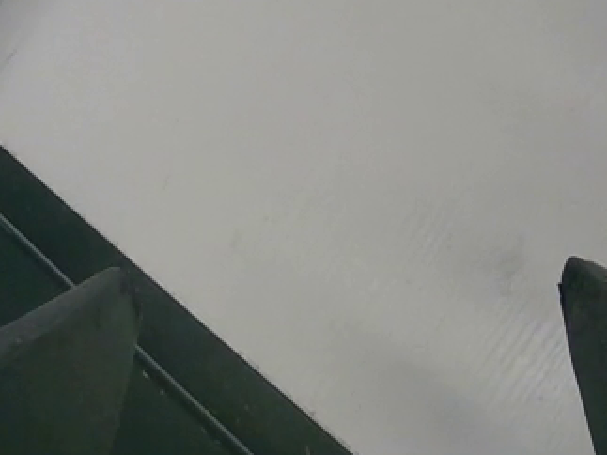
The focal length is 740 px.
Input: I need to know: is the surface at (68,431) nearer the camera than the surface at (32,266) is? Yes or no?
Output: yes
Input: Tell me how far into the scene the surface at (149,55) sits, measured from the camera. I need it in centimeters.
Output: 44.5
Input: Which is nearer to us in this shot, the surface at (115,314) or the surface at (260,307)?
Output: surface at (115,314)
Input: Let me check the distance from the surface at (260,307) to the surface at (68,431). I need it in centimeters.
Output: 26.0
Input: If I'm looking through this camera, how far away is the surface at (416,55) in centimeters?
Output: 37.2
